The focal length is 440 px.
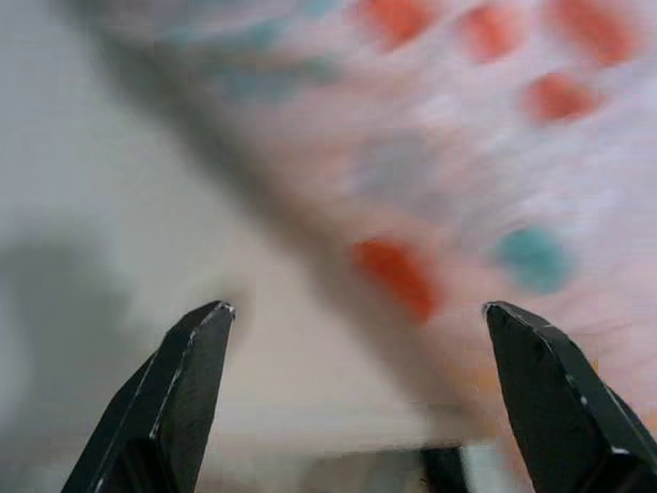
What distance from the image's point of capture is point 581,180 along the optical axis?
0.593ft

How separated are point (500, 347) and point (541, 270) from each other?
99mm

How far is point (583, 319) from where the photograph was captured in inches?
7.43

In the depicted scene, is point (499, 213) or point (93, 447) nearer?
point (93, 447)

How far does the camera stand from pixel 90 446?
68 mm

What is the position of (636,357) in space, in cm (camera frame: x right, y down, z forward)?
(13.0, 4.7, 18.4)

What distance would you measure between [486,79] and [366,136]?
6.1 centimetres

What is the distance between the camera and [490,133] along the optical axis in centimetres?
18.9

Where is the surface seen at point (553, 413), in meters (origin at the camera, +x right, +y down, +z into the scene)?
(0.042, 0.031, 0.081)

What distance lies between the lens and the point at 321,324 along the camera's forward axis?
298 mm

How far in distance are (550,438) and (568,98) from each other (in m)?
0.154

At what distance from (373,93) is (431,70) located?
0.095 ft

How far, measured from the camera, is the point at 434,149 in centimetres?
20.2

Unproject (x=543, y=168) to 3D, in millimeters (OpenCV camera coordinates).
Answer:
(91, -33, 184)

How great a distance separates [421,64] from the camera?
0.196 meters

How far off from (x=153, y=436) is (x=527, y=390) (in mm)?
73

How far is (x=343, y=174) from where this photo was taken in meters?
0.240

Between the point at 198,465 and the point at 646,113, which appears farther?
the point at 646,113

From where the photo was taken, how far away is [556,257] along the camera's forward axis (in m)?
0.187

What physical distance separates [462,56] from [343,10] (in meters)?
0.060

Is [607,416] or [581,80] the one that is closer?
[607,416]
